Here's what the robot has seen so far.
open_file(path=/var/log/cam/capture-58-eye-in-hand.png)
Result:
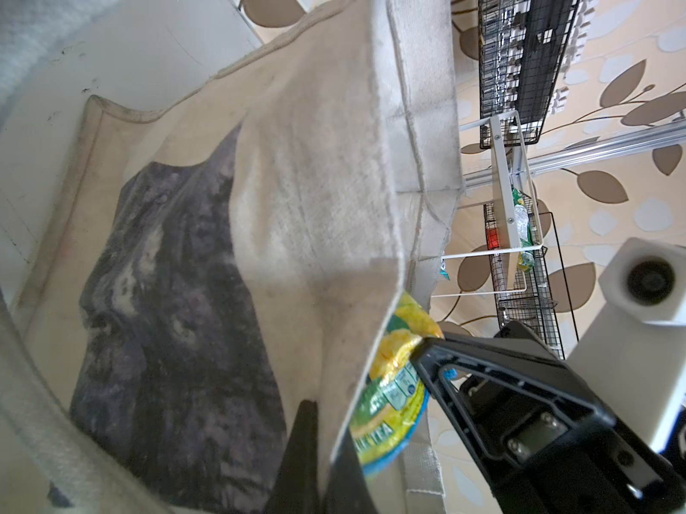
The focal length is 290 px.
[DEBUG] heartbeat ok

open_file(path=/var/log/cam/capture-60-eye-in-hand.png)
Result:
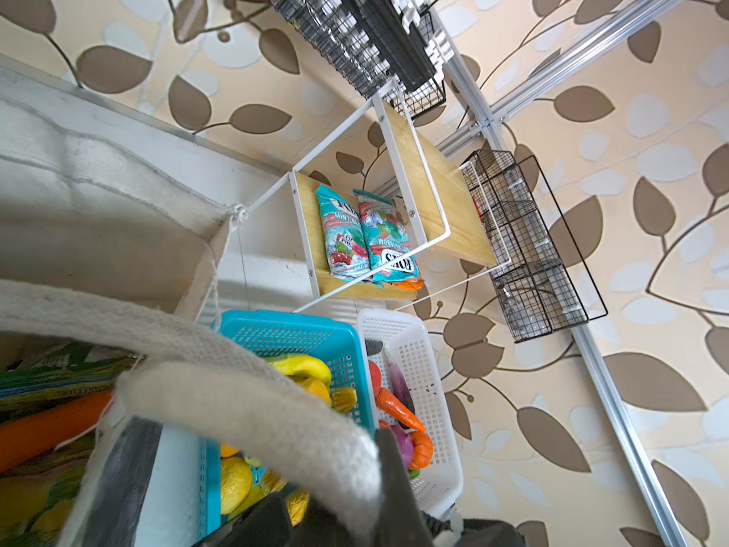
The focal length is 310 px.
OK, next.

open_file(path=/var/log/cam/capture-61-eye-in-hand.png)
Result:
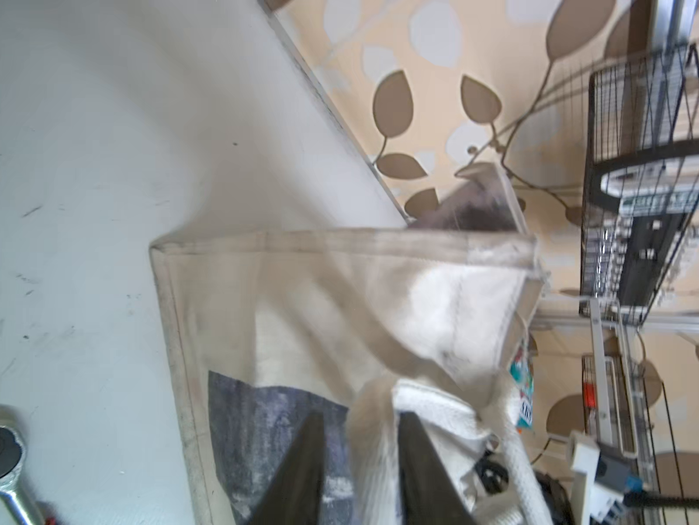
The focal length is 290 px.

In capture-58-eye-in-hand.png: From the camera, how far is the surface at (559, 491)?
0.158 m.
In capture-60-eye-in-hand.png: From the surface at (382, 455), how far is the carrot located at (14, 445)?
approx 0.345 m
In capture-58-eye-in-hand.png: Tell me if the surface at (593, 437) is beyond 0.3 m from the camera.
No.
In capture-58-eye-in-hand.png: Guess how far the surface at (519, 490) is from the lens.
It's 0.164 m away.
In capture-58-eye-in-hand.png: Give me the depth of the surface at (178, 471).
Estimated at 0.133 m.
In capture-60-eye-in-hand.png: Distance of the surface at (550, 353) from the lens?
0.665 m, roughly.
